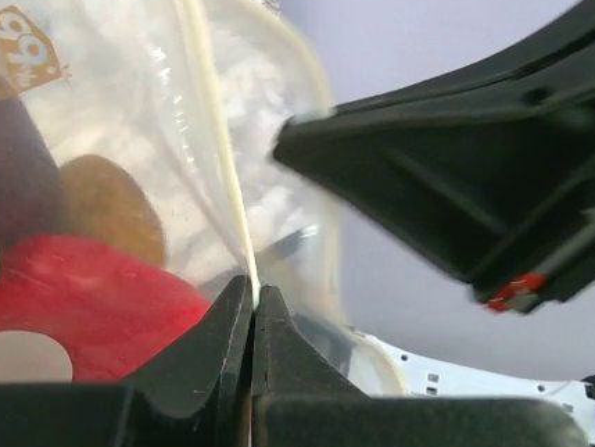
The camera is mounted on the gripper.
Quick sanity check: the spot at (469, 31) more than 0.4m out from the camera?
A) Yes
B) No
A

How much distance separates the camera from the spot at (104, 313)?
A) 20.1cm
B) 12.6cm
B

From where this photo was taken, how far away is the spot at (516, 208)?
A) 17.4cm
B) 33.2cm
A

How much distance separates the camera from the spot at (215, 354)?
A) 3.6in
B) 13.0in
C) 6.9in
A

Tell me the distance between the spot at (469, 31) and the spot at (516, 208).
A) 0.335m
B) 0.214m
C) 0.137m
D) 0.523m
D

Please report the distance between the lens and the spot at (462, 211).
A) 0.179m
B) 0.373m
A

